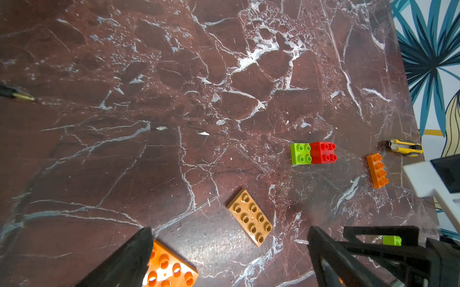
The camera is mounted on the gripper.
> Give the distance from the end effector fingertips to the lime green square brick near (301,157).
About 191 millimetres.
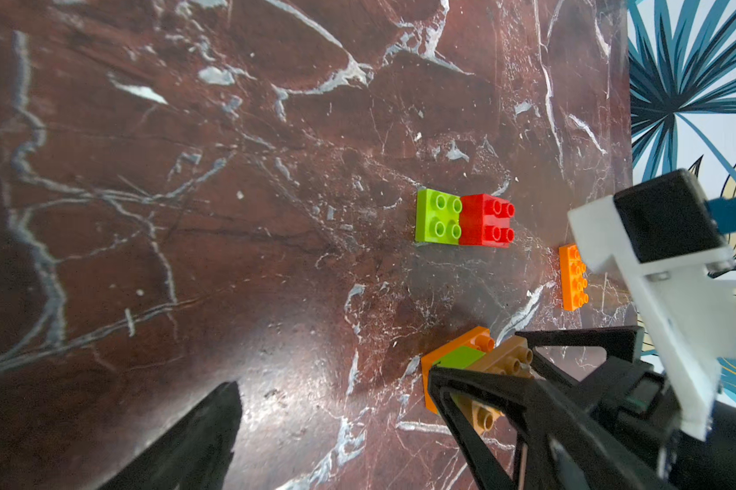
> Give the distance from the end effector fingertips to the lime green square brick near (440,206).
About 119 millimetres.
